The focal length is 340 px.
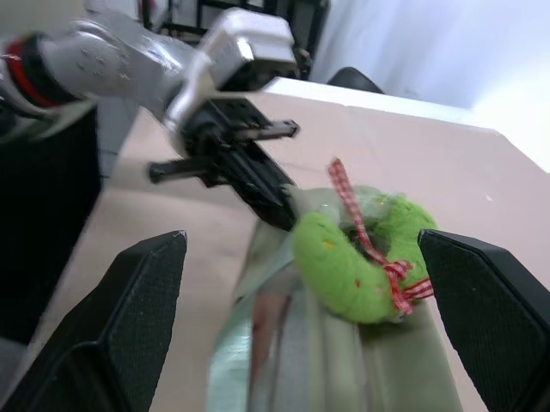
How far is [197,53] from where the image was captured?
20.8cm

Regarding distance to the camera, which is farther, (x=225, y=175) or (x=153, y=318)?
(x=225, y=175)

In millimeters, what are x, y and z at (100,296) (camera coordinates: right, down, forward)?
(-33, 18, 66)

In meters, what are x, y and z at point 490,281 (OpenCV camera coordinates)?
(0.047, 0.016, 0.071)

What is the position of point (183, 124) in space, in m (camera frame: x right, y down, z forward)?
(-0.057, -0.053, 0.219)

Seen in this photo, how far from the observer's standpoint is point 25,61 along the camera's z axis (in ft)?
0.834

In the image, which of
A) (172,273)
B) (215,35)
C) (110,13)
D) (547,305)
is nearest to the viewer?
(547,305)

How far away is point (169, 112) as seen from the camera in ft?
0.719

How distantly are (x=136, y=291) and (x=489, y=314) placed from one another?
0.074m

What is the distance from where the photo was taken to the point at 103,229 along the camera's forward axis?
1.074 feet

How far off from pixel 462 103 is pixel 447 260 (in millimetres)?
891

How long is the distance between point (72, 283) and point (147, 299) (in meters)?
0.251

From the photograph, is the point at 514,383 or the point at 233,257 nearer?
the point at 514,383

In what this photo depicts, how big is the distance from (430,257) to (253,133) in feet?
0.502

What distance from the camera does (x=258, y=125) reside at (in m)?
0.226

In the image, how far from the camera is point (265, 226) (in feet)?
0.754

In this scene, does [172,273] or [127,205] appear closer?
[172,273]

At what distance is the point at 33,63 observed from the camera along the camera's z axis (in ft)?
0.830

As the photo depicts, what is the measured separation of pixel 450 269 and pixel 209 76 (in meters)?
0.170

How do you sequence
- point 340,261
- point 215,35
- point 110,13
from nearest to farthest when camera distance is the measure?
point 340,261, point 215,35, point 110,13

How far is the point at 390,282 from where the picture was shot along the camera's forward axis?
144mm

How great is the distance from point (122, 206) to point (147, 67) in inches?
6.61

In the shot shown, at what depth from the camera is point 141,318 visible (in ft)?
0.227
